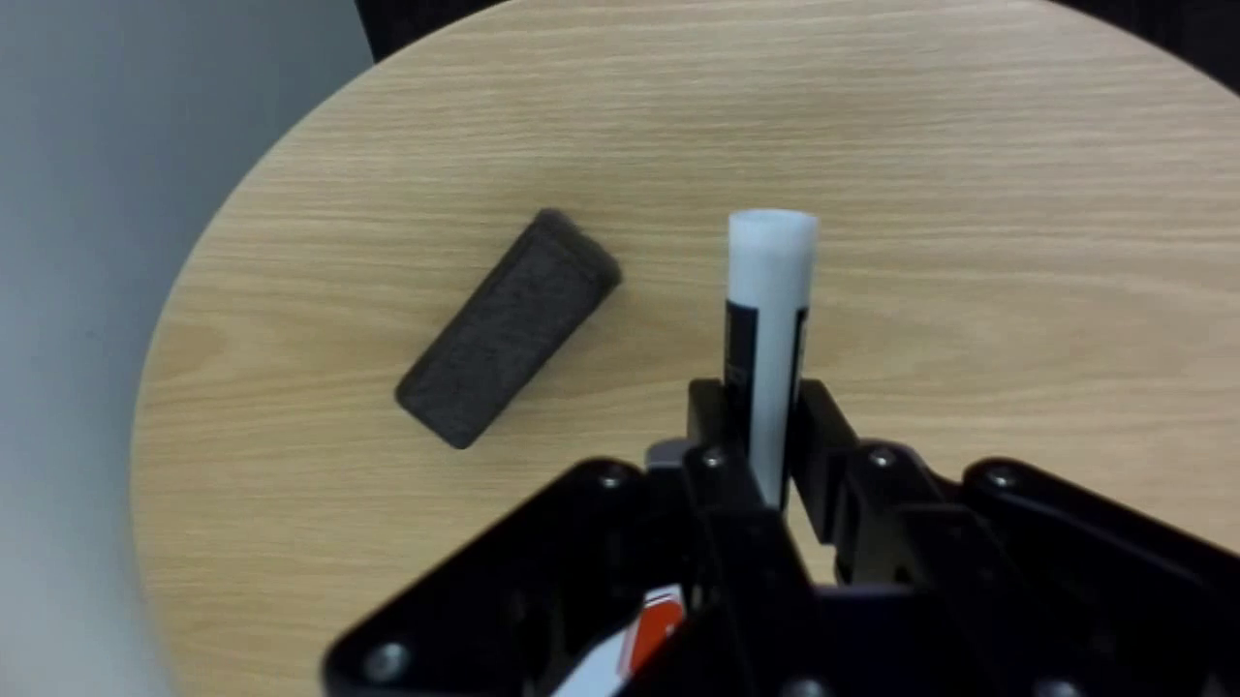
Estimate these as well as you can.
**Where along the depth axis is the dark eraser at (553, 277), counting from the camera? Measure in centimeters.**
Approx. 33.1 cm

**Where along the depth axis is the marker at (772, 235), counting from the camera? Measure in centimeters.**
Approx. 14.6 cm

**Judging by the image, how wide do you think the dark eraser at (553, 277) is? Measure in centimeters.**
Approx. 4.7 cm

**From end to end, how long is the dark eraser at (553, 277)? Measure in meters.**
Approx. 0.129 m

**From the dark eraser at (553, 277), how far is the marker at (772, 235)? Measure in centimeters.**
Approx. 19.6 cm

